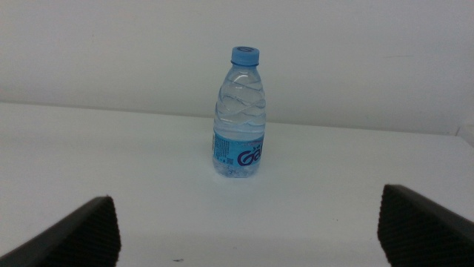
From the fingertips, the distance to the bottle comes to 27 centimetres.
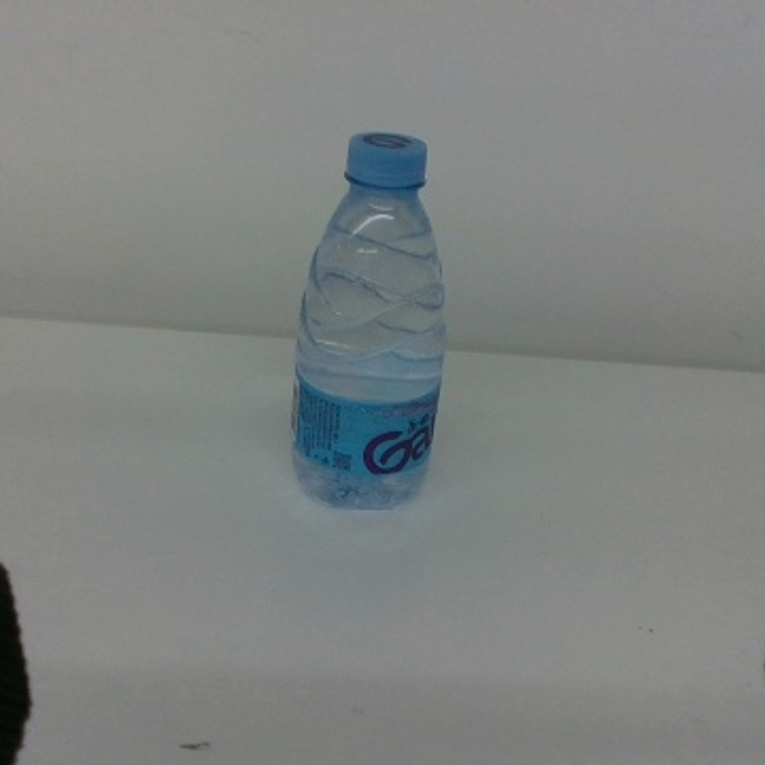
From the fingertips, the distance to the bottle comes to 27 centimetres.
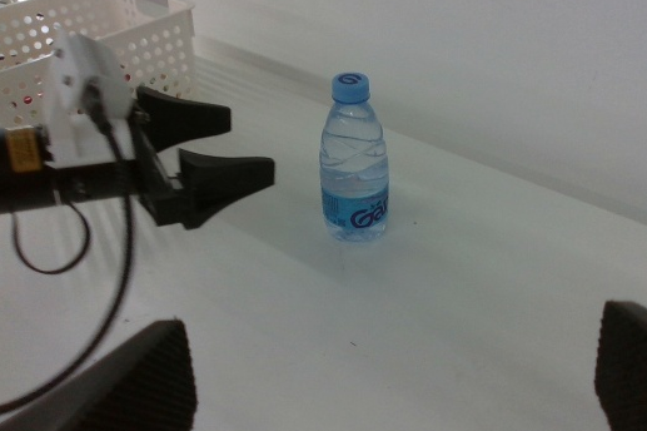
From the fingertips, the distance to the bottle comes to 40 centimetres.
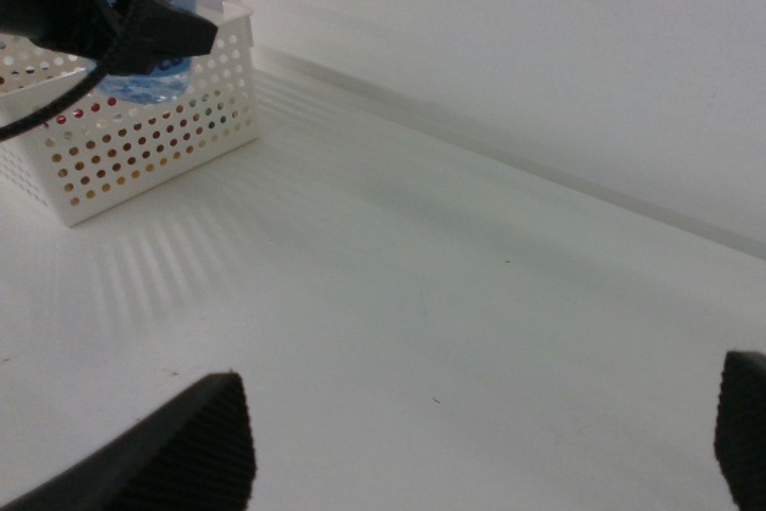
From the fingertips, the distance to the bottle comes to 39 centimetres.
